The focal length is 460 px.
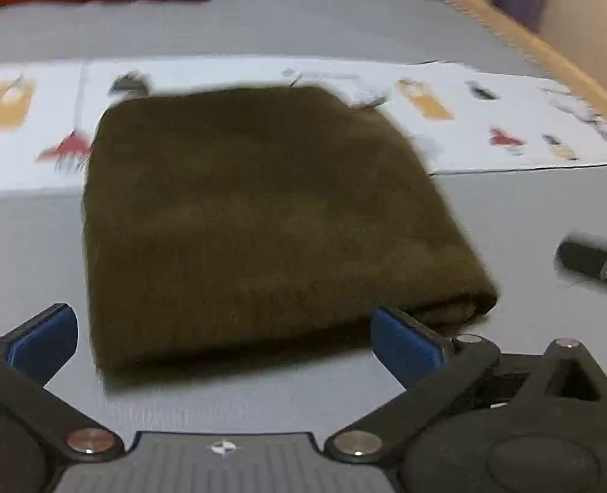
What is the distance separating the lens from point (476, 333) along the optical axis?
1.234 ft

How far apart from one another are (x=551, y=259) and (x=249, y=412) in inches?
15.02

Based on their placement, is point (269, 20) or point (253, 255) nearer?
point (253, 255)

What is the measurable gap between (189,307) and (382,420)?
0.224m

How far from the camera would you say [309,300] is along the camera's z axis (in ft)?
1.003

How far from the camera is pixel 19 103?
1.571ft

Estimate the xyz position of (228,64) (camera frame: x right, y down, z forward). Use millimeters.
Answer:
(-108, -273, 643)

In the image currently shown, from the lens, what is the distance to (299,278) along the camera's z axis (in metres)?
0.317

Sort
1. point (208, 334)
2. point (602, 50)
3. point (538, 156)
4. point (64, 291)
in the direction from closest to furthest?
point (208, 334), point (64, 291), point (538, 156), point (602, 50)

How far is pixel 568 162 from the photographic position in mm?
656

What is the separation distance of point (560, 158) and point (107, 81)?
0.713 meters

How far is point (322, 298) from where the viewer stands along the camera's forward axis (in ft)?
1.011

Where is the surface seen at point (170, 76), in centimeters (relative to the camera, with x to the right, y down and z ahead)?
(-18.2, -23.8, 58.8)

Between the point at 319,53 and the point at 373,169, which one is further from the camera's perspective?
the point at 319,53

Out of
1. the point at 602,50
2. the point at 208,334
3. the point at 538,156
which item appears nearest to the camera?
the point at 208,334

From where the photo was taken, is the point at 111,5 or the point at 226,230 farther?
the point at 111,5

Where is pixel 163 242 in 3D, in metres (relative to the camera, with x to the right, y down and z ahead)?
(-0.096, -0.002, 0.303)

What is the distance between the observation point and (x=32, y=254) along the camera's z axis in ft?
1.103

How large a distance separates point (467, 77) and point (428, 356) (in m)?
0.836

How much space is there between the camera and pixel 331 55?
740 millimetres

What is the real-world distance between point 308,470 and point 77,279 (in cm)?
32.6

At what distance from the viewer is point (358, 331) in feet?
1.147

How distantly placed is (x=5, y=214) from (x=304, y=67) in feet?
1.654
